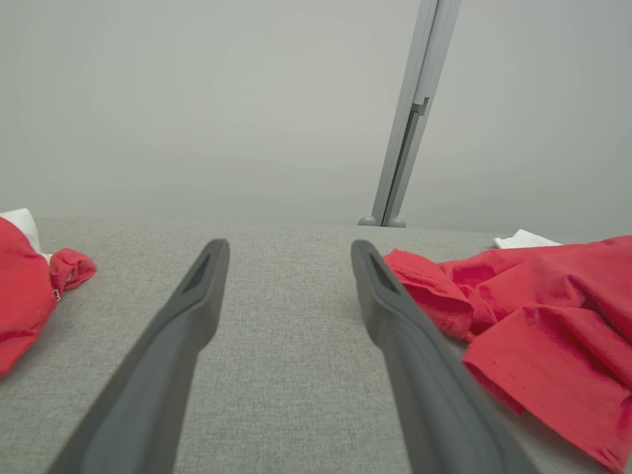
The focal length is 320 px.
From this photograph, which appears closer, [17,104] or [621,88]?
[17,104]

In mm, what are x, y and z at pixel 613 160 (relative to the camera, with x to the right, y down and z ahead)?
(660, -170, 718)

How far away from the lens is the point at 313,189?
0.689 m

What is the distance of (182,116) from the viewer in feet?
1.926

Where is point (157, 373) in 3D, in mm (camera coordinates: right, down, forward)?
(-30, 26, 60)

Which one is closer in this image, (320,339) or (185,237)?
(320,339)

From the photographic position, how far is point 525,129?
2.189 ft

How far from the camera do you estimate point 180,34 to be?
519mm

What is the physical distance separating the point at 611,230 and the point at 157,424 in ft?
3.528

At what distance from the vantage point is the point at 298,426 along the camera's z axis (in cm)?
18.3

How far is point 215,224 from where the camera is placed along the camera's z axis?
1.284 ft

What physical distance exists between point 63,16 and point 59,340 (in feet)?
1.870

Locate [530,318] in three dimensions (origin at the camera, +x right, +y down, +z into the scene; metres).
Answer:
(0.148, 0.056, 0.227)

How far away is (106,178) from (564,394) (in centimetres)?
75.4

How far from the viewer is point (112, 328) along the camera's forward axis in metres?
0.223

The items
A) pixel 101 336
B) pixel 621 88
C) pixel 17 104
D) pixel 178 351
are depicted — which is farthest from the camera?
pixel 621 88

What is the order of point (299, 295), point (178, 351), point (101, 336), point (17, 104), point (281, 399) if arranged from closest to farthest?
point (178, 351) → point (281, 399) → point (101, 336) → point (299, 295) → point (17, 104)

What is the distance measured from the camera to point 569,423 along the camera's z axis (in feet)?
0.610

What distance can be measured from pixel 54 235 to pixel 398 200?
24.40 inches

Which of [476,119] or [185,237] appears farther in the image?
[476,119]

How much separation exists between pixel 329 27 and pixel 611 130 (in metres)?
0.633

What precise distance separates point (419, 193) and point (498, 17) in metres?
0.347

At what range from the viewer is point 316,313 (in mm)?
261
